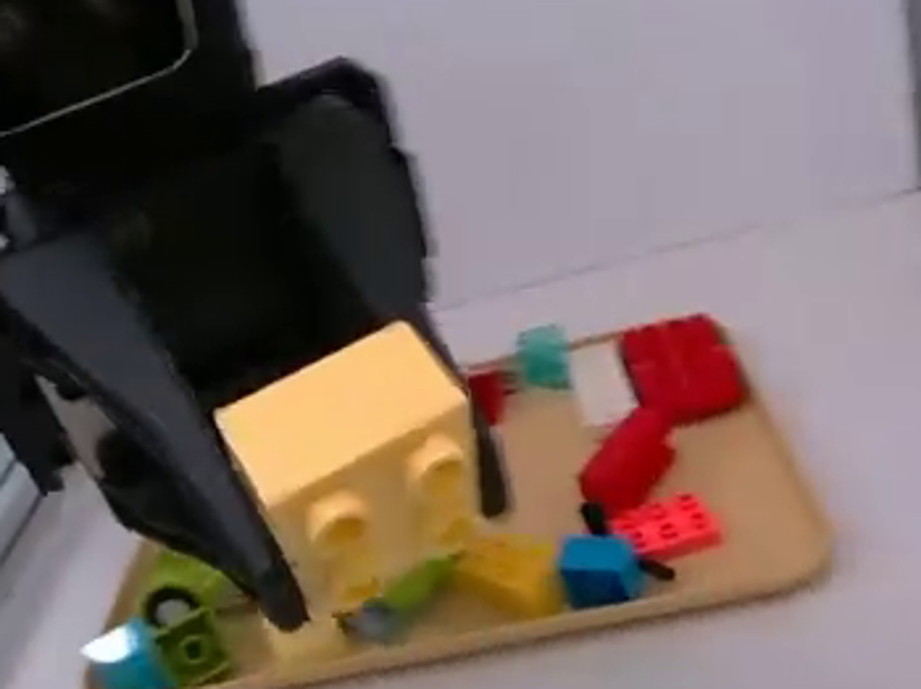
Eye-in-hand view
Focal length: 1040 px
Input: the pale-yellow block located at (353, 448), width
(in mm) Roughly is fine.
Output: Maybe 32 millimeters.
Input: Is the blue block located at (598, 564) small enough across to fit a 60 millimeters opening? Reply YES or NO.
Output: YES
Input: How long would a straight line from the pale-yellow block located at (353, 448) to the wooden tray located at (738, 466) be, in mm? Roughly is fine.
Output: Just about 441 millimeters.
